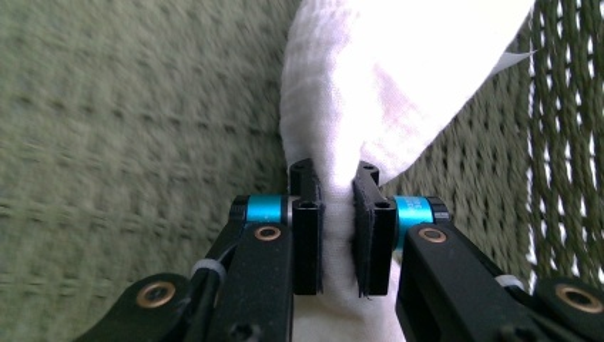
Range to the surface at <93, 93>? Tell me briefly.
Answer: About 4.8 inches.
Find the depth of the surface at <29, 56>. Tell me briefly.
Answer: It's about 4.6 inches away.
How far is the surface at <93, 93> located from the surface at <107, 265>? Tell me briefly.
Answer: That's roughly 2.7 inches.
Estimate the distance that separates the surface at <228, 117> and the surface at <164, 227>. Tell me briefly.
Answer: Just about 2.0 inches.
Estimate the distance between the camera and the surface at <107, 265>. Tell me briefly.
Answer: I'd say 4.6 inches.
